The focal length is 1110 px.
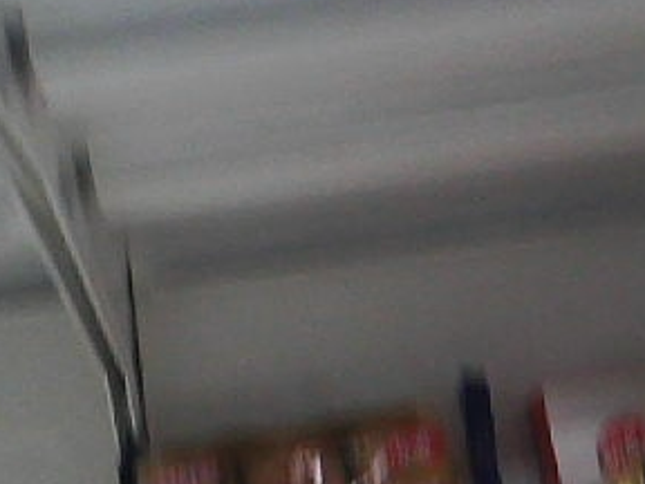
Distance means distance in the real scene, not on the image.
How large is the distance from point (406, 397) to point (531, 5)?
0.306m

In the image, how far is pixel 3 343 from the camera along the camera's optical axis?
2.112 ft

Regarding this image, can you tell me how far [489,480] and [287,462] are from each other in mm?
108

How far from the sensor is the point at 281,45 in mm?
384

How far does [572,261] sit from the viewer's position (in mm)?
657

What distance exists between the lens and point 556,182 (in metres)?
0.609

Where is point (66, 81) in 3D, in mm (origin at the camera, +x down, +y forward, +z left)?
(-54, 382, 88)

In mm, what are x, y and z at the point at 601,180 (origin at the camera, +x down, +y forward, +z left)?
(-33, 615, -153)

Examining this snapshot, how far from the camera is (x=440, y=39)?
1.323ft

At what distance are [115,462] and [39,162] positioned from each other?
0.291 meters

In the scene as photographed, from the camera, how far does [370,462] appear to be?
22.13 inches

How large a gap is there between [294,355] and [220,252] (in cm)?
7.3

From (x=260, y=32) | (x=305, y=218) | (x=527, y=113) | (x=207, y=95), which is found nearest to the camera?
(x=260, y=32)

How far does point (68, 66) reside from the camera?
37.4 centimetres

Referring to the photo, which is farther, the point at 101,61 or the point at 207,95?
the point at 207,95

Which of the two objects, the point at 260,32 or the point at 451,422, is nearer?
the point at 260,32

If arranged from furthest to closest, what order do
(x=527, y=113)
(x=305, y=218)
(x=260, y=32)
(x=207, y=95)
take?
(x=305, y=218) → (x=527, y=113) → (x=207, y=95) → (x=260, y=32)

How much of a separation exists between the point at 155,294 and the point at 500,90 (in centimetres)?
26.2

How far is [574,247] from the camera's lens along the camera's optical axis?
2.162ft

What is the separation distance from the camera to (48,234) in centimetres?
43.9

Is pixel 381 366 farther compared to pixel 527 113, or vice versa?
pixel 381 366

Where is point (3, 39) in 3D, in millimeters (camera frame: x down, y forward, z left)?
(-63, 353, 100)

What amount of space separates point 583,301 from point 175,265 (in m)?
0.239
